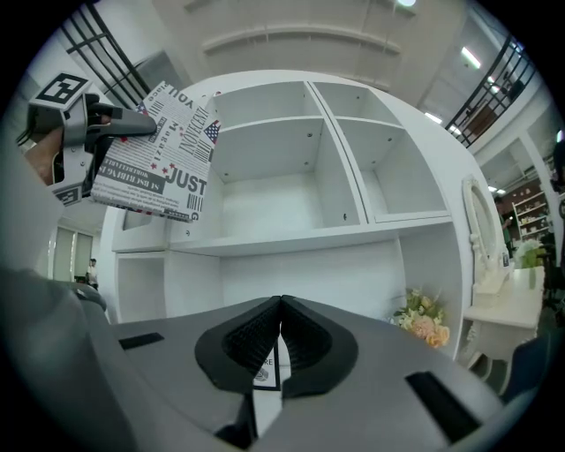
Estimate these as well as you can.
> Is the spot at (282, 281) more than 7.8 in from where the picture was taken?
Yes.
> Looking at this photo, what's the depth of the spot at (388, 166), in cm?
41.6 cm.
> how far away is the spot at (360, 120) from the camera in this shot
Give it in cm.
29.2 cm.
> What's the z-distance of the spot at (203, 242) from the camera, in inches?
9.2 in.
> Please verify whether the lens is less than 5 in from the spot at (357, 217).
No.
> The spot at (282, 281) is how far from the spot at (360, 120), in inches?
22.0 in.
